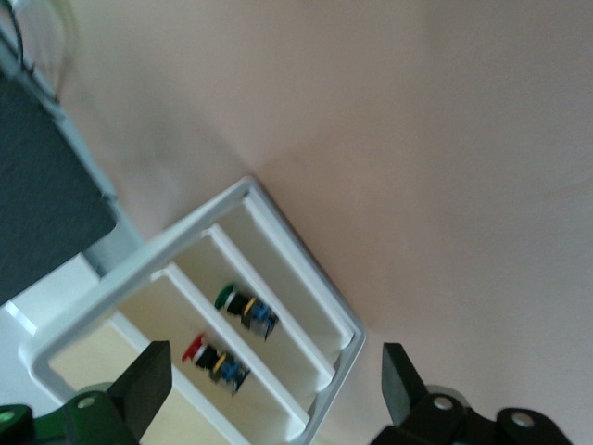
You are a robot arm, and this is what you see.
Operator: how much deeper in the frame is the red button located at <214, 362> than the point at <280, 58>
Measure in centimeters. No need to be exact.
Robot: 8 cm
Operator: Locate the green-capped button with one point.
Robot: <246, 311>
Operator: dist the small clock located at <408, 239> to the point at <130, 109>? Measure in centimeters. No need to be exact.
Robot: not visible
